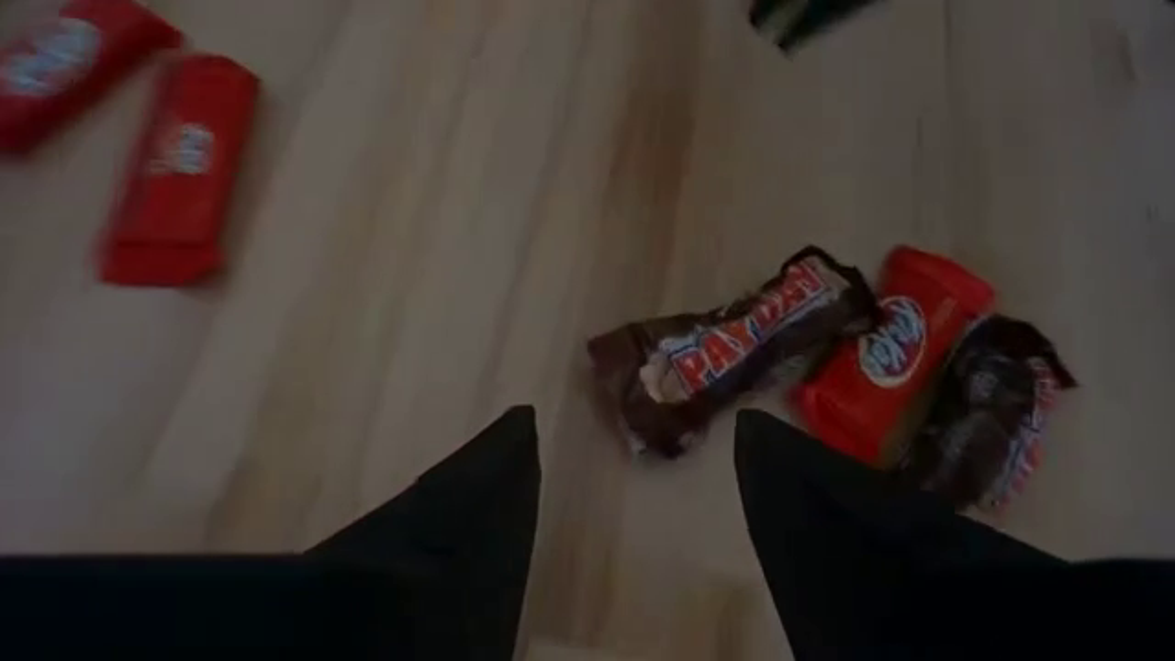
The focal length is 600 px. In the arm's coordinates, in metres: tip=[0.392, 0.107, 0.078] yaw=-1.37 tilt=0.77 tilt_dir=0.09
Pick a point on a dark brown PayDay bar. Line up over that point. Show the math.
Dark brown PayDay bar: at (680, 364)
Where the gripper would land: (599, 503)
Gap right in the image ≈ 0.023 m
Gap up in the image ≈ 0.038 m
Image right, in the arm's axes = (cos(yaw), sin(yaw)) = (cos(-1.37), sin(-1.37)) = (0.199, -0.980)
Image up, in the arm's axes = (-sin(yaw), cos(yaw)) = (0.980, 0.199)
Move = gap right * image right + gap up * image up = 0.023 * (0.199, -0.980) + 0.038 * (0.980, 0.199) = (0.042, -0.015) m
Goal = tip + move = (0.392, 0.107) + (0.042, -0.015) = (0.434, 0.092) m
Distance to move = sqrt(0.042^2 + (-0.015)^2) = 0.045 m
Lined up to begin with (within 0.02 m)? 0.045 >= 0.02, so no
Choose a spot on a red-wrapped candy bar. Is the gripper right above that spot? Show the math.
Red-wrapped candy bar: at (79, 52)
Where the gripper would land: (599, 503)
Gap right in the image ≈ -0.182 m
Gap up in the image ≈ 0.145 m
Image right, in the arm's axes = (cos(yaw), sin(yaw)) = (cos(-1.37), sin(-1.37)) = (0.199, -0.980)
Image up, in the arm's axes = (-sin(yaw), cos(yaw)) = (0.980, 0.199)
Move = gap right * image right + gap up * image up = -0.182 * (0.199, -0.980) + 0.145 * (0.980, 0.199) = (0.106, 0.207) m
Goal = tip + move = (0.392, 0.107) + (0.106, 0.207) = (0.498, 0.314) m
Distance to move = sqrt(0.106^2 + 0.207^2) = 0.233 m
Lined up (within 0.02 m)? 0.233 >= 0.02, so no
